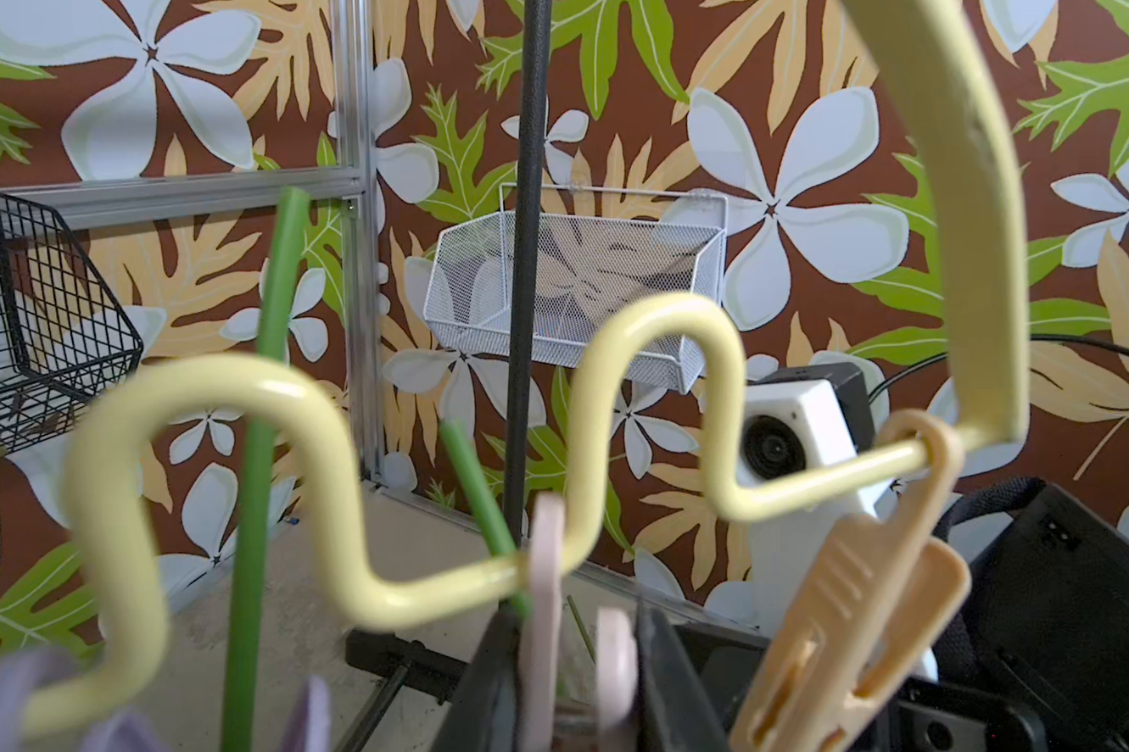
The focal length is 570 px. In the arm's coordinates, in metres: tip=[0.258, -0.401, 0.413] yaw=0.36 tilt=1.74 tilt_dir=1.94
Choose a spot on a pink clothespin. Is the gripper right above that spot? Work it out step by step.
Pink clothespin: at (544, 595)
Where the gripper would land: (584, 642)
Gap right in the picture ≈ -0.007 m
Gap up in the picture ≈ -0.010 m (as if seen from straight overhead; perspective puts the point's pixel above the landing spot)
Picture right, in the arm's axes = (cos(yaw), sin(yaw)) = (cos(0.36), sin(0.36)) = (0.936, 0.352)
Picture up, in the arm's axes = (-sin(yaw), cos(yaw)) = (-0.352, 0.936)
Move = gap right * picture right + gap up * picture up = -0.007 * (0.936, 0.352) + (-0.010) * (-0.352, 0.936) = (-0.003, -0.012) m
Goal = tip + move = (0.258, -0.401) + (-0.003, -0.012) = (0.255, -0.413) m
Length of the move = sqrt((-0.003)^2 + (-0.012)^2) = 0.012 m
Lined up (within 0.02 m)? 0.012 < 0.02, so yes
